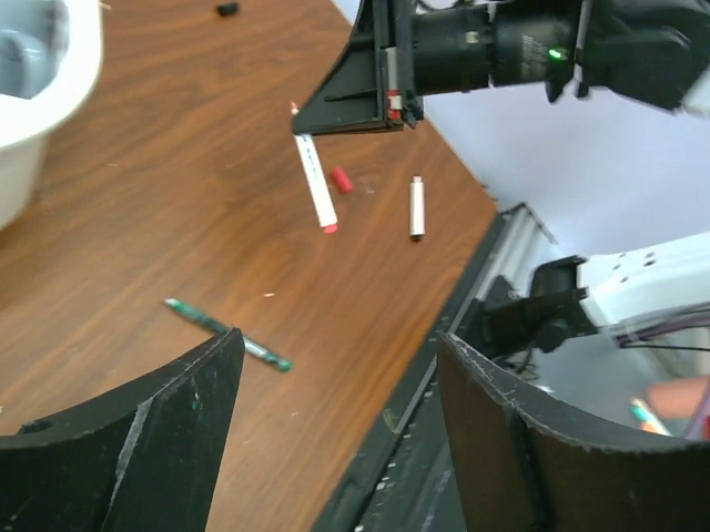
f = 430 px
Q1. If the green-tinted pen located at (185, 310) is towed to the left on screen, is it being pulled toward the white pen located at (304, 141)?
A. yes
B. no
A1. B. no

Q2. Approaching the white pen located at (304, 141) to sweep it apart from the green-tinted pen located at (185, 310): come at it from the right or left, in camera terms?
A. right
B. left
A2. B. left

